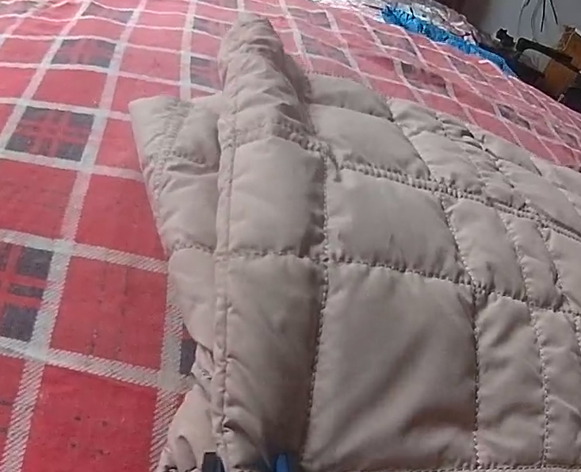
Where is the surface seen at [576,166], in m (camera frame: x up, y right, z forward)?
(0.080, 0.271, 0.406)

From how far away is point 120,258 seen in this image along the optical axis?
0.18 metres

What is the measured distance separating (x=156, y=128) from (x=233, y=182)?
63 millimetres

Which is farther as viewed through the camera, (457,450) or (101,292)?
(101,292)

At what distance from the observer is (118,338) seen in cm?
15.5

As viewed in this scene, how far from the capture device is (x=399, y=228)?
0.16 metres

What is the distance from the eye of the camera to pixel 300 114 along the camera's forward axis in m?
0.19

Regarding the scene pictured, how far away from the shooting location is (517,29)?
2.43 metres

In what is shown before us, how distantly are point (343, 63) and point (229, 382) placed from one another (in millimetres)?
327

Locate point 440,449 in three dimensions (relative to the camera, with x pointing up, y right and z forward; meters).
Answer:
(-0.056, 0.042, 0.120)

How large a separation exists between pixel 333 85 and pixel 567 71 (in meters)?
2.49

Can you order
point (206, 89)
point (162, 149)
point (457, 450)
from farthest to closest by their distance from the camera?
point (206, 89)
point (162, 149)
point (457, 450)

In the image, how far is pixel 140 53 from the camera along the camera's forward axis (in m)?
0.31

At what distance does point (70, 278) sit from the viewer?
166 mm

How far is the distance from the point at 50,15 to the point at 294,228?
331mm

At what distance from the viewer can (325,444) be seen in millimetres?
113

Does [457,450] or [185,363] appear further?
[185,363]

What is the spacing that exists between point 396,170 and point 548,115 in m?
0.42

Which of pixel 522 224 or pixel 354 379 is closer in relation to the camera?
pixel 354 379

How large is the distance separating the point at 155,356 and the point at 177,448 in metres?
0.04

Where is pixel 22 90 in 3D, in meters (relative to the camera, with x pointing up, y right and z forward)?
(0.092, -0.150, 0.245)

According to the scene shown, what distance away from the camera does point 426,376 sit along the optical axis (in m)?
0.13

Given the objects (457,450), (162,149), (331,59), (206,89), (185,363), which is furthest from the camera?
(331,59)
